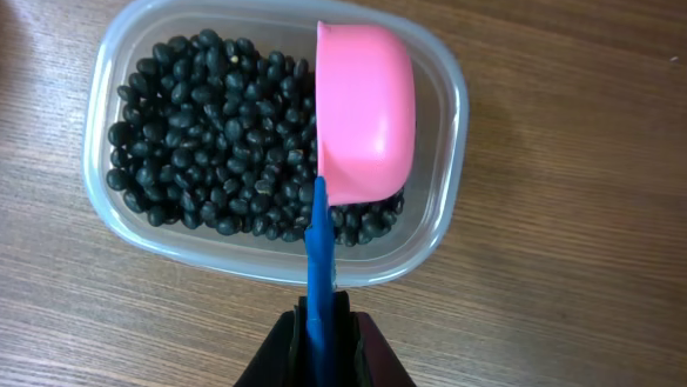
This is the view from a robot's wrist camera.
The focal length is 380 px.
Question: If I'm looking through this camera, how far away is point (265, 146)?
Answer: Point (265, 146) is at a depth of 18.7 cm.

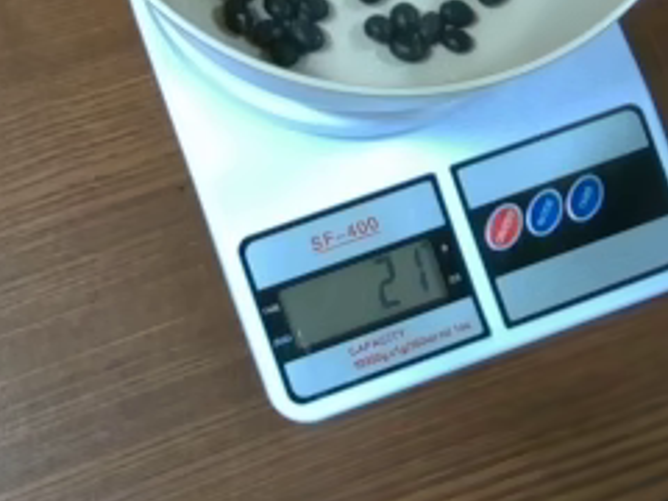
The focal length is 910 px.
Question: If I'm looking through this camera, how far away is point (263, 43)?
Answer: Point (263, 43) is at a depth of 27.5 cm.

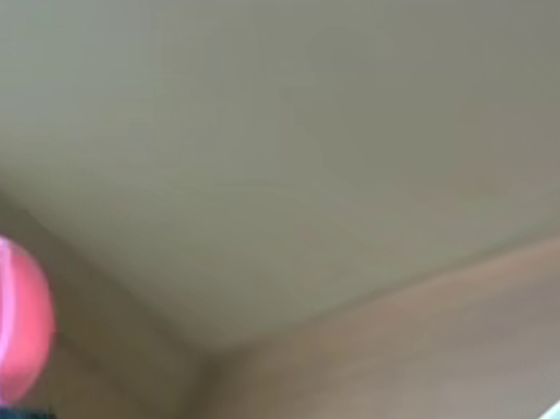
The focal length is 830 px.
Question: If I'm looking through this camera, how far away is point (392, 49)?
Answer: Point (392, 49) is at a depth of 67.1 cm.

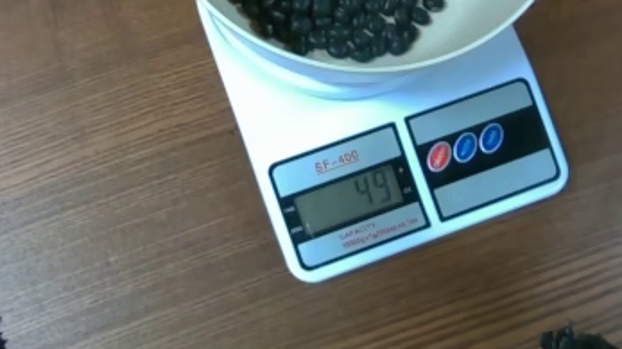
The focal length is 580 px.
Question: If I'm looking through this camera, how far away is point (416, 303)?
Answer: Point (416, 303) is at a depth of 30.4 cm.

